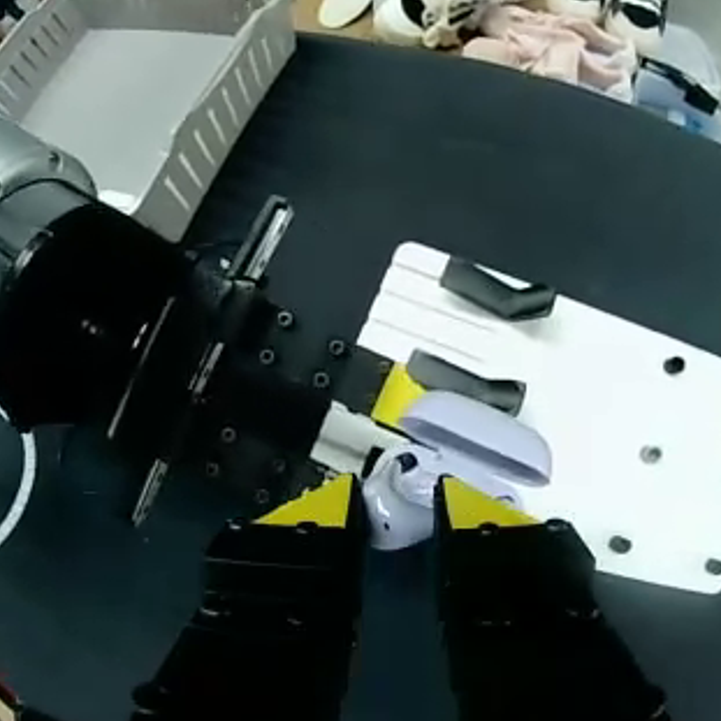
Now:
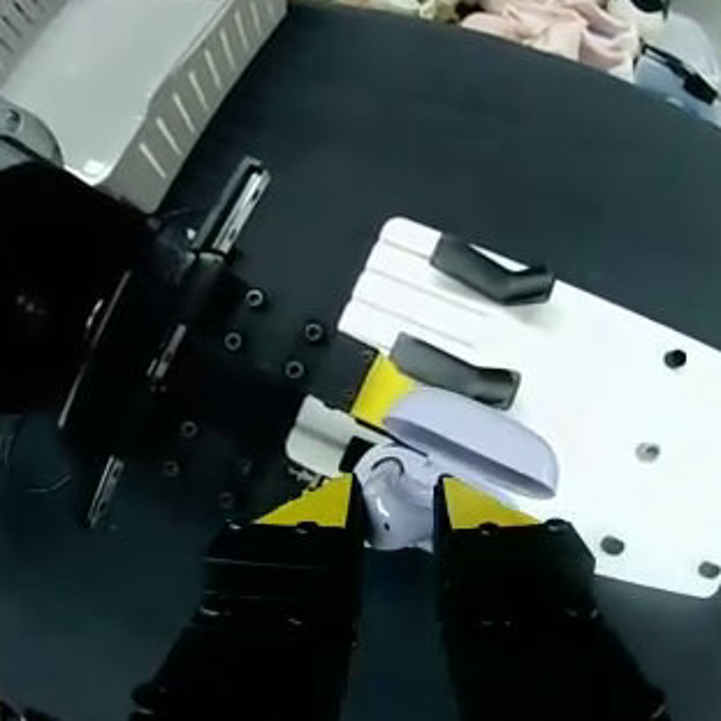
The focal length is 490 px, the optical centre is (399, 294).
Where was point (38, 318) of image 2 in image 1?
[100, 339]
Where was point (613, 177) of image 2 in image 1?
[611, 196]
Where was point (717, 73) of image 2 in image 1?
[717, 81]
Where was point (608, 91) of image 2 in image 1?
[606, 112]
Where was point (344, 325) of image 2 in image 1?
[363, 341]
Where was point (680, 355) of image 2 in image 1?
[679, 362]
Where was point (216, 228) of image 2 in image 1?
[248, 258]
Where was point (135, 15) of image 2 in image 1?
[150, 51]
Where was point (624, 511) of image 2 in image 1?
[630, 511]
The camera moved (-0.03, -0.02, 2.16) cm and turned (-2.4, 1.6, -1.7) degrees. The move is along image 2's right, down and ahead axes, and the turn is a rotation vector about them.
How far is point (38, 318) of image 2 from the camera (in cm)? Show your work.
Match in image 1: (100, 339)
Lens distortion: too large to triangulate
Depth ≈ 9.6 cm
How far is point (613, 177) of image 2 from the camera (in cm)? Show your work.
Match in image 1: (611, 196)
Lens distortion: too large to triangulate
Depth ≈ 31.8 cm
